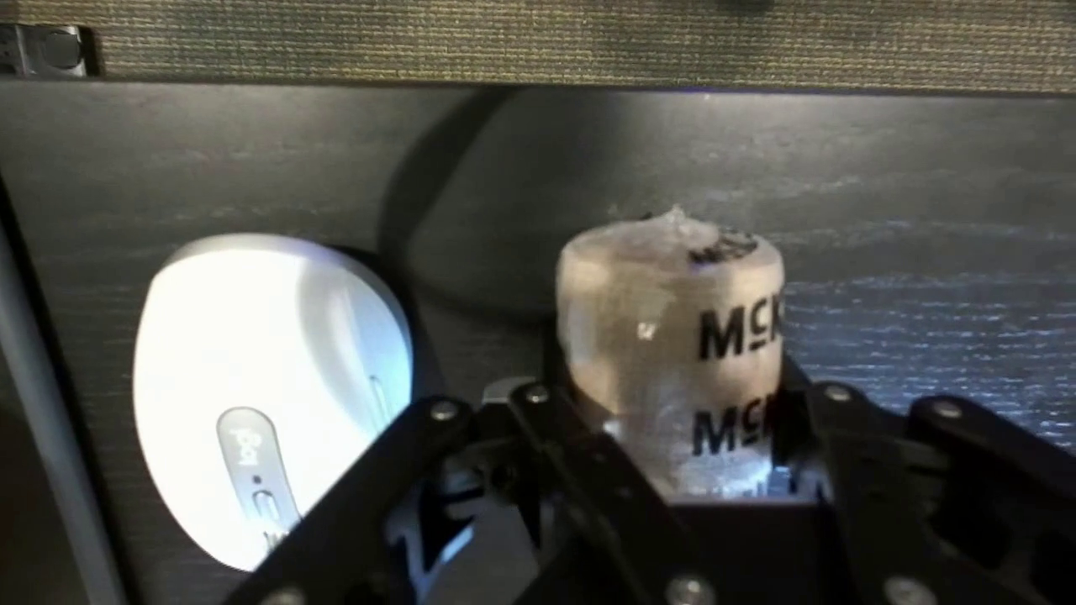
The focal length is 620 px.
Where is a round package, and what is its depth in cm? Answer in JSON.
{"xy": [665, 311], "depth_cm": 12.2}
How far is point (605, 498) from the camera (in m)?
0.088
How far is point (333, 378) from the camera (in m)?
0.138
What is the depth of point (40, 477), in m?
0.175
